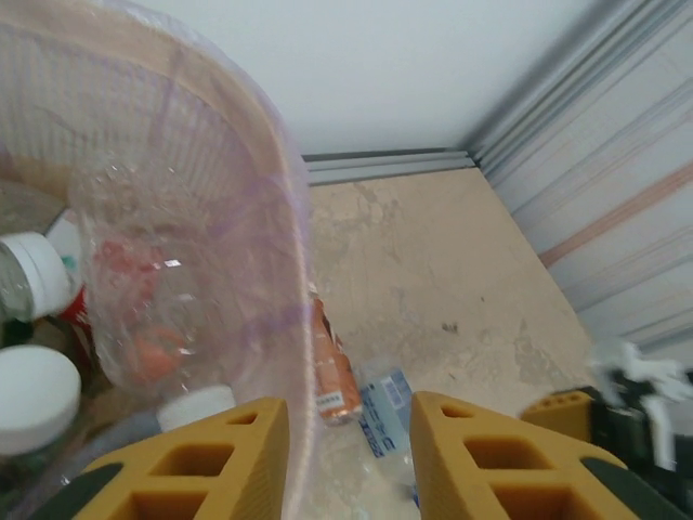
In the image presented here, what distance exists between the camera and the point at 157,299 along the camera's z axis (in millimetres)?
192

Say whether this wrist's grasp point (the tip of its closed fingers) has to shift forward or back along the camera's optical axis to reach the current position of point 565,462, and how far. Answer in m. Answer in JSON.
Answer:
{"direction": "back", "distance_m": 0.032}

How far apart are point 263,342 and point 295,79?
47.1 centimetres

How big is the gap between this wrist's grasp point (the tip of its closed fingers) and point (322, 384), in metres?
0.336

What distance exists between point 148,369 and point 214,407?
0.038 meters

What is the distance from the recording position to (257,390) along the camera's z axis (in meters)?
0.168

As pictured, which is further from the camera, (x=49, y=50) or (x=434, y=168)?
(x=434, y=168)

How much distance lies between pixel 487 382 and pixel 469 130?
1.871 feet

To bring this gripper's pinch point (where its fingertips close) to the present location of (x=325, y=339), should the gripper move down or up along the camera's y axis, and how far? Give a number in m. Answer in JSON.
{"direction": "down", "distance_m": 0.052}

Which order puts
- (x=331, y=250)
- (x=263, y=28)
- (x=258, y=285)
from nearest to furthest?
(x=258, y=285) → (x=263, y=28) → (x=331, y=250)

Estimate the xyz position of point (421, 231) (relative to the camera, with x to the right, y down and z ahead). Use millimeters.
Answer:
(130, -43, 693)

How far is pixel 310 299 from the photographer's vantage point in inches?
6.44

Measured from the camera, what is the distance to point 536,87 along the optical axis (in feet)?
2.682

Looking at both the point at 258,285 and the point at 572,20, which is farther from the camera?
the point at 572,20

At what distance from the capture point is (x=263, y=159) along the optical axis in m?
0.190

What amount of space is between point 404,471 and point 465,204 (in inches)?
19.49

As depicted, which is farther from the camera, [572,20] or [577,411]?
[572,20]

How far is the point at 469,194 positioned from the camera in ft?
2.675

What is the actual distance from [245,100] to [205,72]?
2.6 centimetres

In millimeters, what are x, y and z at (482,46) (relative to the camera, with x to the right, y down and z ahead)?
(227, -341, 676)

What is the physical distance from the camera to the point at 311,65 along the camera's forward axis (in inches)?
21.64

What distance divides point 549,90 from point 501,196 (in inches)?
9.02

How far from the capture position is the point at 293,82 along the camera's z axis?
1.841 ft

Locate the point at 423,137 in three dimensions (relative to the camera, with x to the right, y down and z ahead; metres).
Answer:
(0.166, -0.245, 0.858)

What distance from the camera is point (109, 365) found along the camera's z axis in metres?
0.188

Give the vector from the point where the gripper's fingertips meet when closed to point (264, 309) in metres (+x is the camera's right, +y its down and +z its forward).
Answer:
(-0.033, -0.012, 0.085)

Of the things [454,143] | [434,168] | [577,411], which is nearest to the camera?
[577,411]
